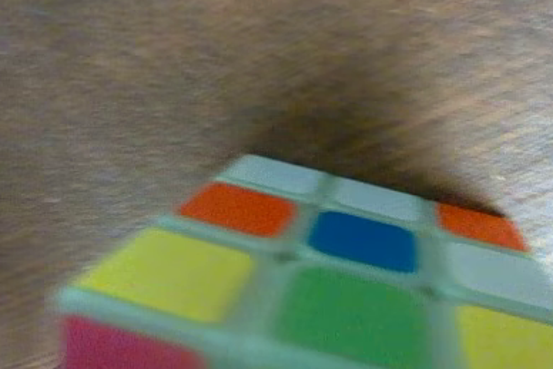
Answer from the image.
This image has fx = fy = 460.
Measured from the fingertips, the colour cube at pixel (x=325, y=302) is 1.9 in away.
